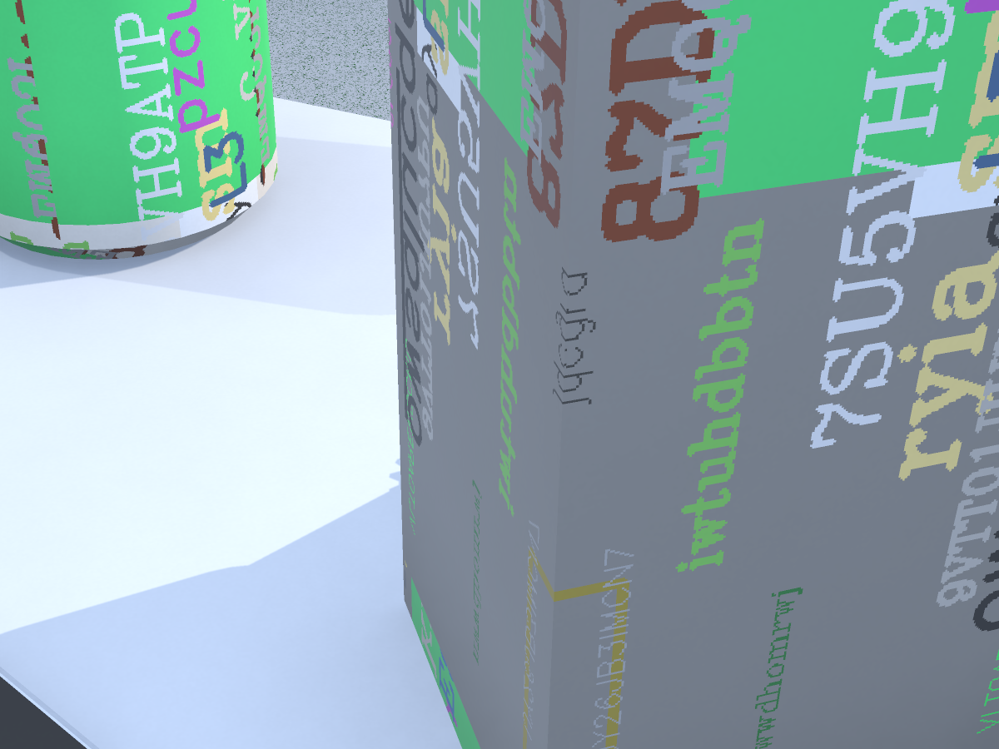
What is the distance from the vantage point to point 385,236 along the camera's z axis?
37.1cm

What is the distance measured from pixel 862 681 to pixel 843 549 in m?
0.02

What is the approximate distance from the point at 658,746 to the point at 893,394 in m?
0.05

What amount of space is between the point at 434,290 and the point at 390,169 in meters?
0.20

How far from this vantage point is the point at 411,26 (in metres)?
0.20

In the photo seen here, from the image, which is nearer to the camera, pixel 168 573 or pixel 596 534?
pixel 596 534

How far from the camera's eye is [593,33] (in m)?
0.14

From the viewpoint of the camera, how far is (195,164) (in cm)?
35.1

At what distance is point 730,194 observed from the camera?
0.501ft

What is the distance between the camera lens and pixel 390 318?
0.34 meters

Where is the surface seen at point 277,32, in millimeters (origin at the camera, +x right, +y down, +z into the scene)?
(-412, -634, 2919)

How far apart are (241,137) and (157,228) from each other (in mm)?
28

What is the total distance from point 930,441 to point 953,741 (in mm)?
55

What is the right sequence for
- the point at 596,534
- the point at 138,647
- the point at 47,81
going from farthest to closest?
the point at 47,81, the point at 138,647, the point at 596,534

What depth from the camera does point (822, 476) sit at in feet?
0.58

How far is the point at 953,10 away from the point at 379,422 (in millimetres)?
179

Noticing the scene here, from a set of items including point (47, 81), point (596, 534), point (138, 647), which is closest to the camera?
point (596, 534)

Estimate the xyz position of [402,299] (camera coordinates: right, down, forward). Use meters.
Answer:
(-0.014, -0.011, 0.228)

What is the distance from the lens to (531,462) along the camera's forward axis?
0.575 ft

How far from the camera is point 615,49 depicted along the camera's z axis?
14.0 cm

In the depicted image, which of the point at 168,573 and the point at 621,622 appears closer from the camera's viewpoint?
the point at 621,622

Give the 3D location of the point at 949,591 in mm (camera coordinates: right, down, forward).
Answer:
(56, 27, 196)

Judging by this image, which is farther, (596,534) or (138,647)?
(138,647)
